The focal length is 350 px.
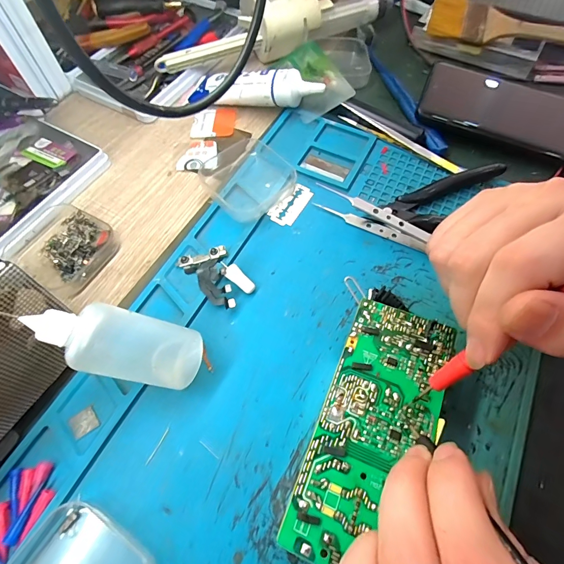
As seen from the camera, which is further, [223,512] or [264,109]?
[264,109]

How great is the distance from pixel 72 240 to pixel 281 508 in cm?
21.6

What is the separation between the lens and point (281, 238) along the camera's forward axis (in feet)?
0.874

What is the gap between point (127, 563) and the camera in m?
0.175

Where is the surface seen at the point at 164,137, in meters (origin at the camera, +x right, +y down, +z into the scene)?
(-0.108, -0.132, 0.323)

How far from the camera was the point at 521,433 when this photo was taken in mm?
201

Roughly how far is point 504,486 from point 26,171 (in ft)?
1.319

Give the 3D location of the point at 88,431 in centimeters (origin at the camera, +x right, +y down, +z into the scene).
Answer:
(-11.0, 8.5, 20.1)

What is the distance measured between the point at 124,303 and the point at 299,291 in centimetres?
12.4

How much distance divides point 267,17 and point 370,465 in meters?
0.378

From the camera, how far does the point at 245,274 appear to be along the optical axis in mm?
246

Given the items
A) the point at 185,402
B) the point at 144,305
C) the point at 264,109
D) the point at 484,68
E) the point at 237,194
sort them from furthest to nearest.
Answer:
the point at 484,68 → the point at 264,109 → the point at 237,194 → the point at 144,305 → the point at 185,402

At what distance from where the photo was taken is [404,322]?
0.675 ft

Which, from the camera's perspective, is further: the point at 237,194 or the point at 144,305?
the point at 237,194

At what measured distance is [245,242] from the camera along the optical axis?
26.1cm

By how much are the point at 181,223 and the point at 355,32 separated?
0.960ft

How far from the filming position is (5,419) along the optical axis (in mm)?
191

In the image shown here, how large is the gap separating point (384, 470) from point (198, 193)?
23.6cm

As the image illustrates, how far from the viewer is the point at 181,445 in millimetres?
200

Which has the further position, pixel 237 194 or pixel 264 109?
pixel 264 109

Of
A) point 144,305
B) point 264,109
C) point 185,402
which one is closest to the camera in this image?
point 185,402

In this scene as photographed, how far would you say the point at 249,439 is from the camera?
20.2 centimetres

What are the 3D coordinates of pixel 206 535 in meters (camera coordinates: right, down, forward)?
(-0.039, 0.129, 0.180)
